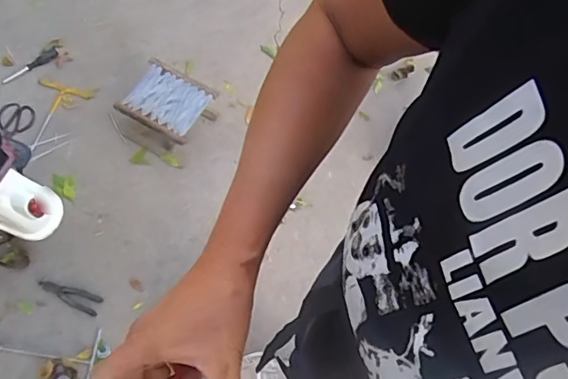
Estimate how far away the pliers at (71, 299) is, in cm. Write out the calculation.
Edges: (37, 282), (95, 308)
Physical span across the line of sight ≈ 17.0 cm
Apparent span = √((95 - 37)² + (308 - 282)²) = 64 px
Focal length ≈ 500 px
Depth = focal length × physical span / apparent span = 500 × 17.0 / 64 = 132.8 cm
